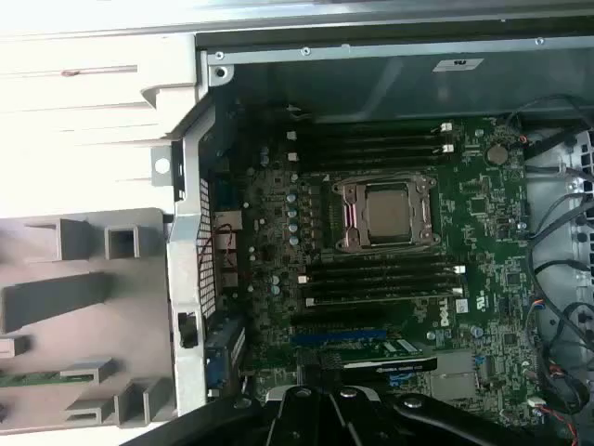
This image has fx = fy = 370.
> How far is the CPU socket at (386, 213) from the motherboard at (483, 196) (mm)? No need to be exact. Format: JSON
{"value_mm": 101}
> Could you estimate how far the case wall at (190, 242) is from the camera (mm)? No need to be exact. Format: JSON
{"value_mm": 204}
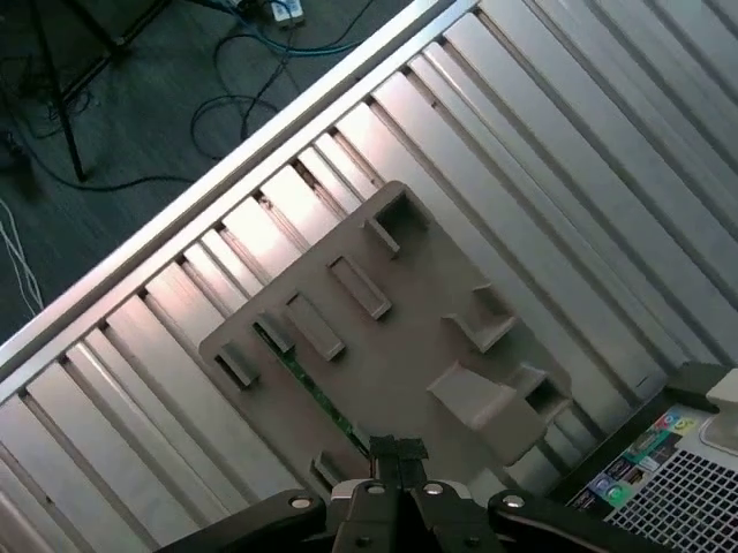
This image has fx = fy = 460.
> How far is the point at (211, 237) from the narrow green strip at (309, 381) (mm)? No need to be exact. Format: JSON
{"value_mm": 138}
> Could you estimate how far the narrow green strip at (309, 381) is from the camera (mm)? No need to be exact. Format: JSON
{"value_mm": 341}
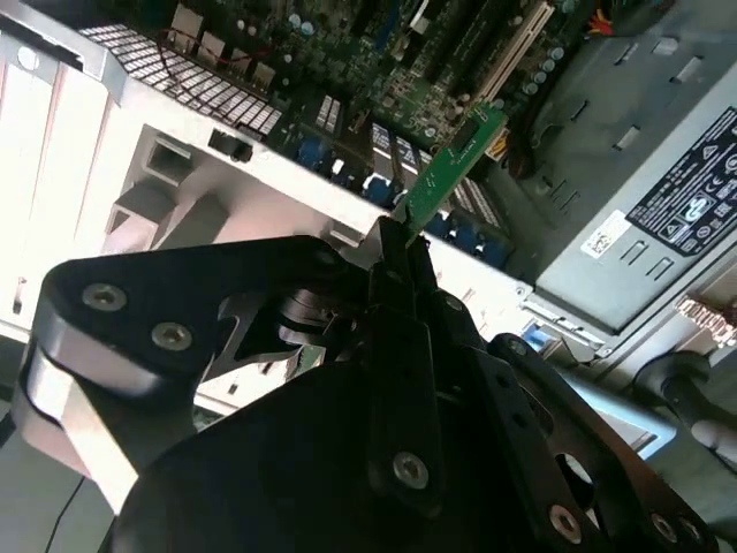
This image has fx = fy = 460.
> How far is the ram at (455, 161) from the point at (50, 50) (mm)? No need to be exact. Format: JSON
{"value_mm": 189}
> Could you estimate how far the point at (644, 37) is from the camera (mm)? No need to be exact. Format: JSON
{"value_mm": 260}
